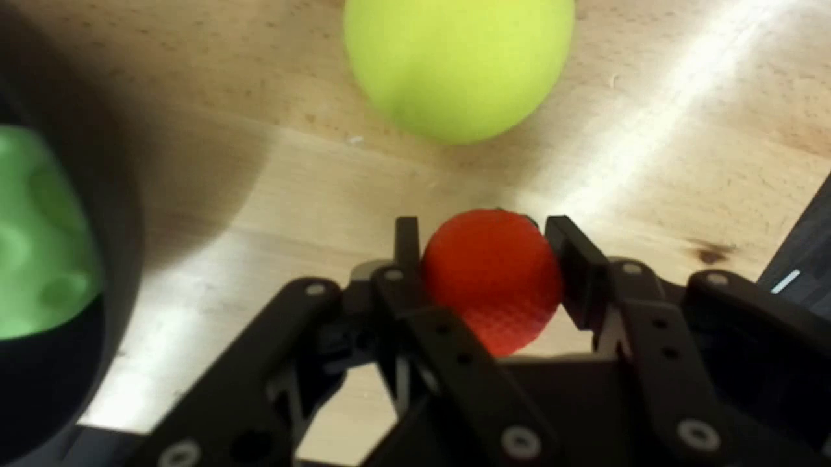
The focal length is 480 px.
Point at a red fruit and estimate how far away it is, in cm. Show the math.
Position in the image: (489, 263)
Edges: (443, 224), (547, 321)
Span in pixels = sqrt((547 - 443)**2 + (321 - 224)**2) = 142 px
Physical span ~ 4.1 cm
Distance = focal length * physical span / span in pixels = 480 * 4.1 / 142 = 13.9 cm
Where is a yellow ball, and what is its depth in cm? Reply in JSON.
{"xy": [457, 60], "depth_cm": 11.2}
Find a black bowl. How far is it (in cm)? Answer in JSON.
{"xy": [56, 360], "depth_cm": 16.9}
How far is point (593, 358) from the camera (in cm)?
9.3
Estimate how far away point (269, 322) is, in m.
0.10
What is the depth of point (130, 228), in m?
0.14
